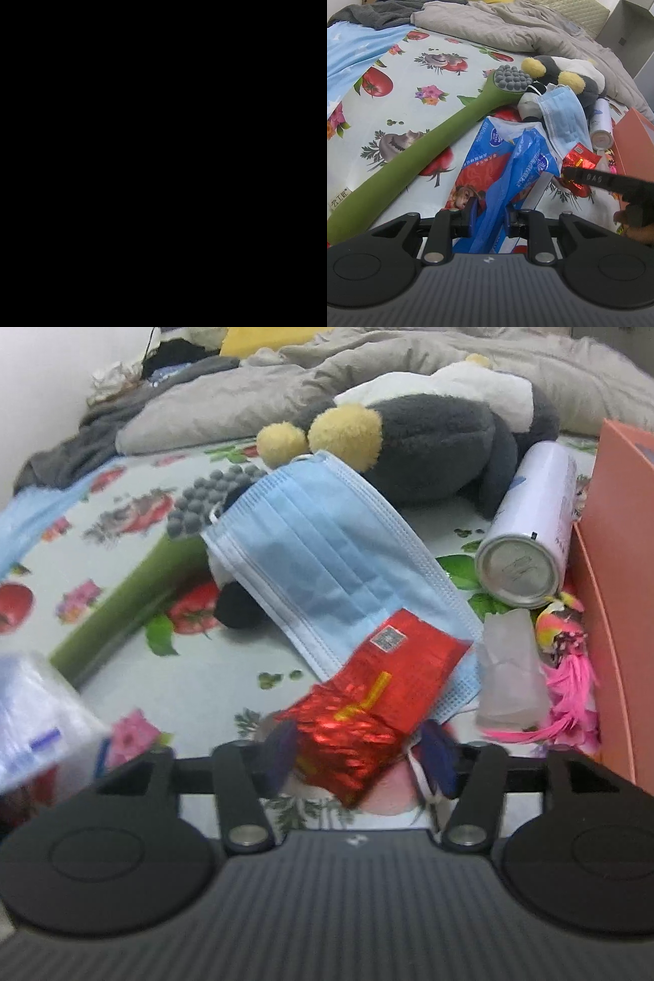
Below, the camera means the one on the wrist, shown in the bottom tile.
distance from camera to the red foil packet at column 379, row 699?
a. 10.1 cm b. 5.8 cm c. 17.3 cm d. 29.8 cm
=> c. 17.3 cm
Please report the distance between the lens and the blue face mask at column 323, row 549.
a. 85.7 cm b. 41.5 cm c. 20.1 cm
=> c. 20.1 cm
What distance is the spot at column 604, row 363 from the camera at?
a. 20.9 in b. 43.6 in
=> a. 20.9 in
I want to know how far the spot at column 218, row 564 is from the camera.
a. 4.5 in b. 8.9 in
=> b. 8.9 in
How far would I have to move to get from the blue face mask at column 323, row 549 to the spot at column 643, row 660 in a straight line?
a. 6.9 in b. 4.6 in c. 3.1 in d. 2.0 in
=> a. 6.9 in
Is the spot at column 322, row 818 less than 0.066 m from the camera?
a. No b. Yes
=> a. No
